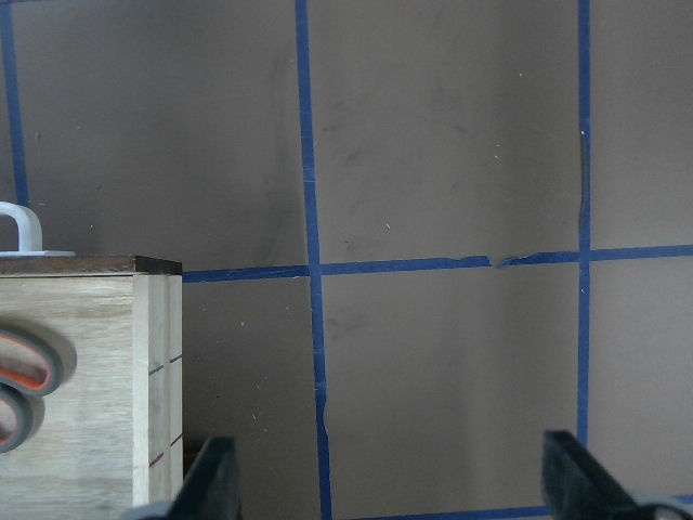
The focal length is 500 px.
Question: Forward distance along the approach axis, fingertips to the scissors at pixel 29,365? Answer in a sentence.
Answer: It's 6.4 inches.

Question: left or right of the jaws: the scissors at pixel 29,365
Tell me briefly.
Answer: Confirmed: left.

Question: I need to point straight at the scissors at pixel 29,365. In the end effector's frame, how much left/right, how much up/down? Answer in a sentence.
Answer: Move the gripper 8.7 inches left and 1.1 inches down.

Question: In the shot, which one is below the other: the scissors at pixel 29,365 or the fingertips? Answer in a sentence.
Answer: In the shot, the fingertips are below the scissors at pixel 29,365.

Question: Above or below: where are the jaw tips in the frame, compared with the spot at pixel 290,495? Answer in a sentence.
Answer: The jaw tips appear above the spot at pixel 290,495 in the frame.

